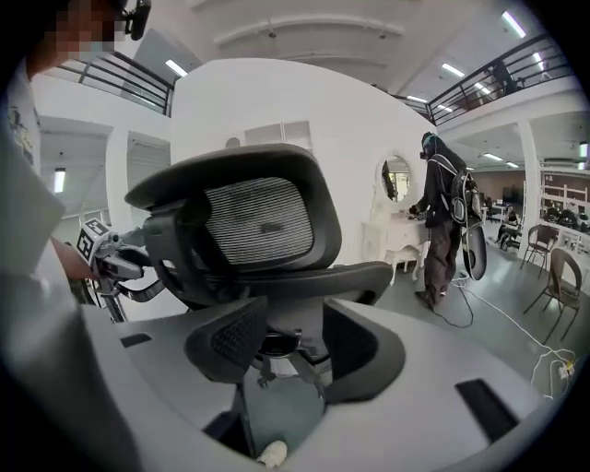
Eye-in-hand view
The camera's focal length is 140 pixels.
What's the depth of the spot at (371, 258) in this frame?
The camera is 1580 millimeters from the spot at (371, 258).
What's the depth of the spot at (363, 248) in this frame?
The camera is 1617 millimeters from the spot at (363, 248).
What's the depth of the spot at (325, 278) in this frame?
The camera is 168 millimeters from the spot at (325, 278).
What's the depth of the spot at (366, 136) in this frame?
The camera is 1353 millimeters from the spot at (366, 136).
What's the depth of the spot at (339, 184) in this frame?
The camera is 1503 millimeters from the spot at (339, 184).
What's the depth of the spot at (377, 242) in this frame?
The camera is 1241 millimeters from the spot at (377, 242).
